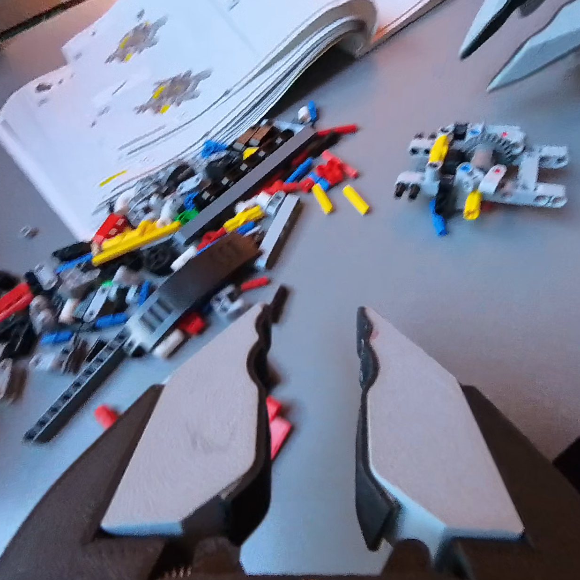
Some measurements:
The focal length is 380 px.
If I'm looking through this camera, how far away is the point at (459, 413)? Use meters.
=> 0.08 m
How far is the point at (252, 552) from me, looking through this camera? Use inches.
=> 6 in
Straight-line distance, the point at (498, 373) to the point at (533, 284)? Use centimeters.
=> 6 cm
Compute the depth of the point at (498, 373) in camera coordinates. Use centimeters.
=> 17 cm
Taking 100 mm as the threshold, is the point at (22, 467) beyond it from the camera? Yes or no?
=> yes
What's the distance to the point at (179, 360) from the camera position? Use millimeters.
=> 206 mm
